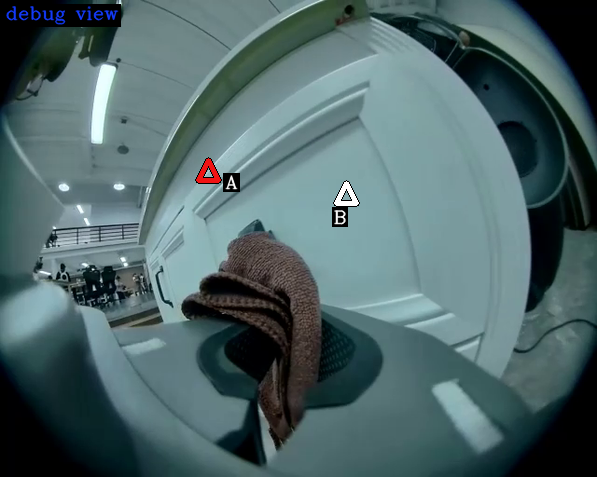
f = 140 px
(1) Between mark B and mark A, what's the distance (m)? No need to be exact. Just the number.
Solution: 0.18
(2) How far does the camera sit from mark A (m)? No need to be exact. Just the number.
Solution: 0.16
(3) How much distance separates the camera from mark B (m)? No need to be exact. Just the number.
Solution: 0.09
